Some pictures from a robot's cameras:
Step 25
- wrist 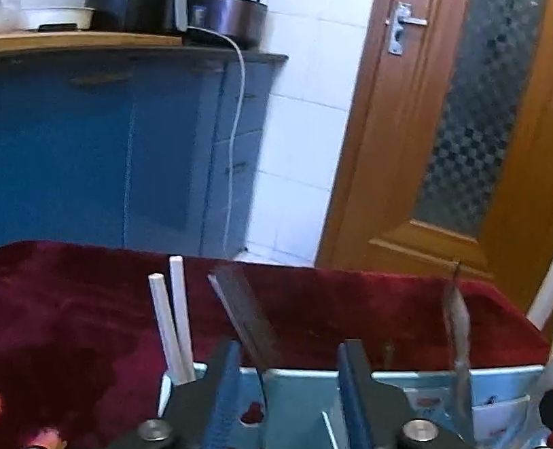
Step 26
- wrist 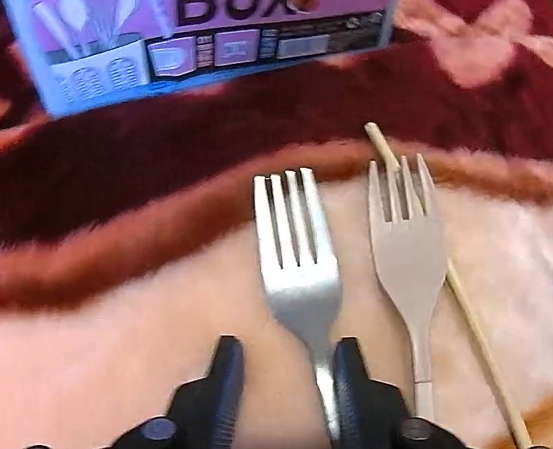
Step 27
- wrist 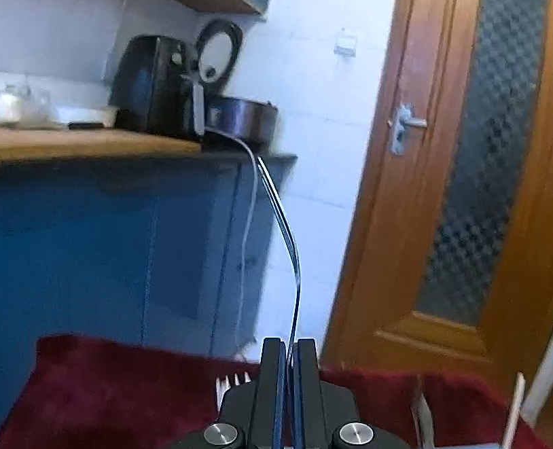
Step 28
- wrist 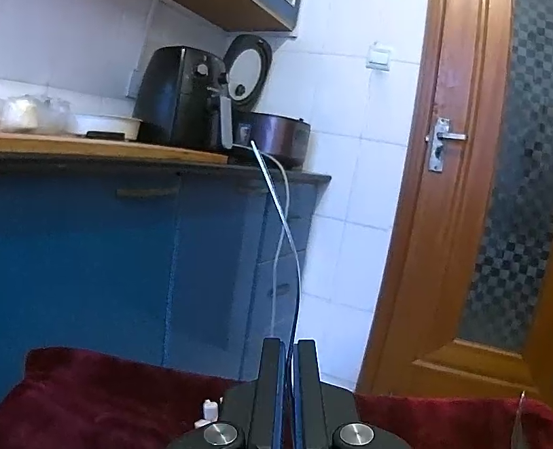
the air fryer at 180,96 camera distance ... 1023 mm
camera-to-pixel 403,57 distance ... 1338 mm
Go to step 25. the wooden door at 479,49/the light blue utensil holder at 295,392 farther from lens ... the wooden door
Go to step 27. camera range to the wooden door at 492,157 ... 1300 mm
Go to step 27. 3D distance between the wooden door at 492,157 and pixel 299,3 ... 915 mm
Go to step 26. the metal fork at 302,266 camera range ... 135 mm
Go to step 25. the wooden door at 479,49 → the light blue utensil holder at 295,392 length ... 1351 mm
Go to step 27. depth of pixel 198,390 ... 417 mm
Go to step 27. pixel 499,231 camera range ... 1329 mm
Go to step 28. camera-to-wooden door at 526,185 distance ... 1188 mm
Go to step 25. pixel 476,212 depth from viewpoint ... 1350 mm
